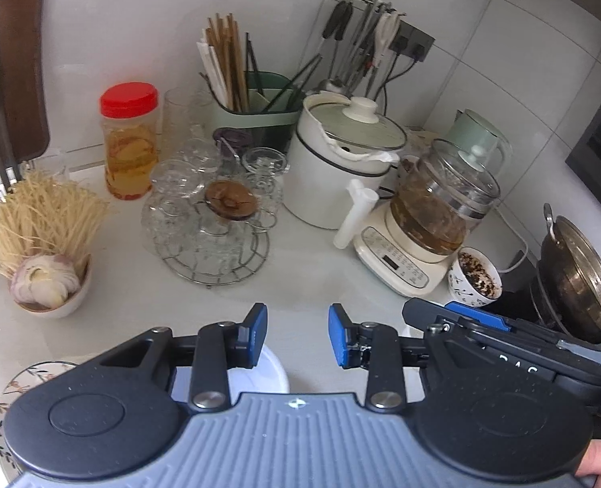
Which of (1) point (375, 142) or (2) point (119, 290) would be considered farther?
(1) point (375, 142)

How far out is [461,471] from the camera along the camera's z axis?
36mm

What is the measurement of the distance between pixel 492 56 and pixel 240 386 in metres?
1.113

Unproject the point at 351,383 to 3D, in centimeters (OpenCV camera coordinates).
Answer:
(6.7, 18.1, 35.9)

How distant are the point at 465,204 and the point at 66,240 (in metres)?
0.538

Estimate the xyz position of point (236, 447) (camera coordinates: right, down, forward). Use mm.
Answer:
(-12, 38, 46)

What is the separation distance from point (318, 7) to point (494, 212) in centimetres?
81.7

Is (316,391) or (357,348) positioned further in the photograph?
(316,391)

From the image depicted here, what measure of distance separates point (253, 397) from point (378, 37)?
1.821 feet

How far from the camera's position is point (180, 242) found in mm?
332

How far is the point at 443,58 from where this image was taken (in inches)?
29.60

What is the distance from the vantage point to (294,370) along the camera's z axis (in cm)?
34.9

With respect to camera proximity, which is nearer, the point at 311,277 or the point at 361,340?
the point at 361,340

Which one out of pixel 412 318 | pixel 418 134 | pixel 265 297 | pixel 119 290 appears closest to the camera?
pixel 412 318

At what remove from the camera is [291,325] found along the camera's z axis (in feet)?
1.282

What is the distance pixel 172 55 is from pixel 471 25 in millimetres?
923

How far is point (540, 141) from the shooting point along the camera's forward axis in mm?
670

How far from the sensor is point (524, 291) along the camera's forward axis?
0.605 metres

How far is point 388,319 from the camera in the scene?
0.445 m

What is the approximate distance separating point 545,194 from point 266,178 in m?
0.882

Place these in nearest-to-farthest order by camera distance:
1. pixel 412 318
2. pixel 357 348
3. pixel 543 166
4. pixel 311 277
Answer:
pixel 357 348, pixel 412 318, pixel 311 277, pixel 543 166

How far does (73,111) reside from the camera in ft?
1.124

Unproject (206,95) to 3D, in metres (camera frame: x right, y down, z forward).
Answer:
(-0.151, -0.238, 0.425)
